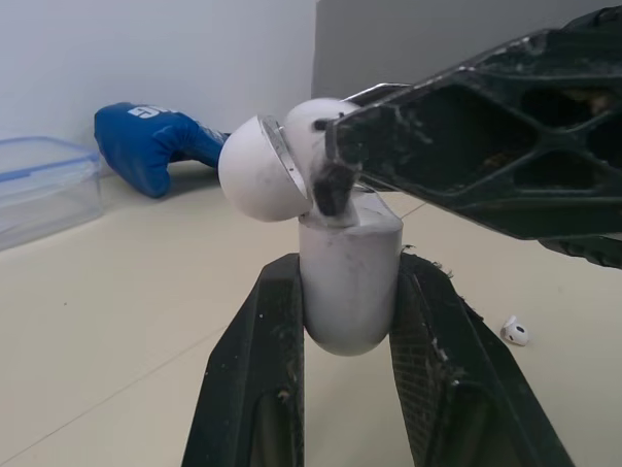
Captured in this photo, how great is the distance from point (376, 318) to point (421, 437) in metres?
0.021

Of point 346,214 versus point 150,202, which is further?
point 150,202

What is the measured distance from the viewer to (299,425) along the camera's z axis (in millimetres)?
62

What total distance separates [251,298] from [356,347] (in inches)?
0.92

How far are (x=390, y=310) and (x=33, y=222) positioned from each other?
17.32 inches

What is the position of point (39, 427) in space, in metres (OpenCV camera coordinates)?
(-0.146, 0.104, 0.215)

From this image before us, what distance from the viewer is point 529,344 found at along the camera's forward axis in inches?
11.45

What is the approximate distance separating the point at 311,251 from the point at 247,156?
21 millimetres

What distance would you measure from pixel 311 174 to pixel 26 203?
428 millimetres

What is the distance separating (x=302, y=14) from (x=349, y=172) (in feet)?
2.778

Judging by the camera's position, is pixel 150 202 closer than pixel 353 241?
No

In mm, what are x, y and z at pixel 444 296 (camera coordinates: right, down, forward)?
(23, 11, 71)

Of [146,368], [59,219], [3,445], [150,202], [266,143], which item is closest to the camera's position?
[266,143]

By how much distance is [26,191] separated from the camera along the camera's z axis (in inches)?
15.26

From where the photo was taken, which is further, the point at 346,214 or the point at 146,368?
the point at 146,368

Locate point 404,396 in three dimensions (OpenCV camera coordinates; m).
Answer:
(0.017, 0.030, 0.074)

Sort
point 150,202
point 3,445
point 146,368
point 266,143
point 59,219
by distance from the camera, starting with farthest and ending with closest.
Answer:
point 150,202
point 59,219
point 146,368
point 3,445
point 266,143

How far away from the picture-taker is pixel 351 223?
0.071m

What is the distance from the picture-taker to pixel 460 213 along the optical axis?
2.40 inches

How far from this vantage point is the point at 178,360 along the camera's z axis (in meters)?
0.265

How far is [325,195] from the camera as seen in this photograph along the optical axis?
0.067 m

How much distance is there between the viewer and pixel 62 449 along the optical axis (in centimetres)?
20.4

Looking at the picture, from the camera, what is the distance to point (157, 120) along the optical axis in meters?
0.484
